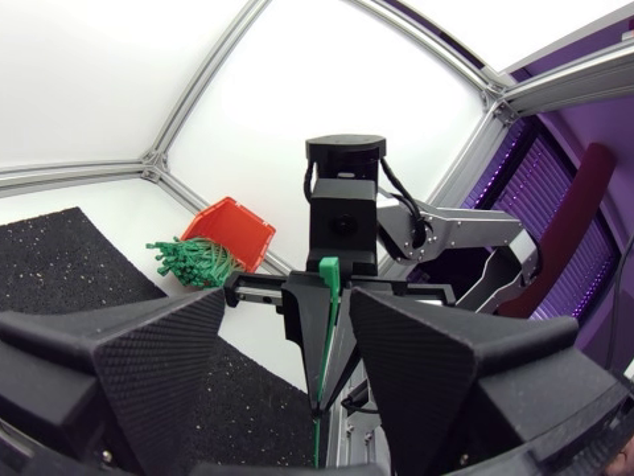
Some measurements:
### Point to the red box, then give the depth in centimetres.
<229, 232>, 69cm

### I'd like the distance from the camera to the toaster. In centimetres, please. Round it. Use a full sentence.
This image doesn't seem to have a toaster in it.

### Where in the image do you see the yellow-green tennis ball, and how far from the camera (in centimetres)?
I'd need a view that shows the yellow-green tennis ball, and this one doesn't.

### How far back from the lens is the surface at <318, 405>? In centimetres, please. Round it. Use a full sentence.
The distance between the lens and the surface at <318, 405> is 13cm.

